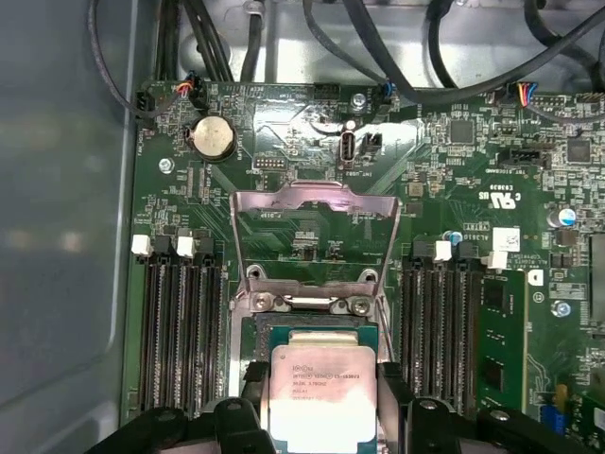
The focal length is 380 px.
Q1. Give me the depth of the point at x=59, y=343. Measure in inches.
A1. 5.5 in

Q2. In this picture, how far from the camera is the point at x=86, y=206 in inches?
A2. 6.0 in

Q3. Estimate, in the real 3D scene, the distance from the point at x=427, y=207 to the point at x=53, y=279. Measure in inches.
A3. 6.4 in

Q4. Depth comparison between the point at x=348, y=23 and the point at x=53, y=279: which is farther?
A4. the point at x=348, y=23

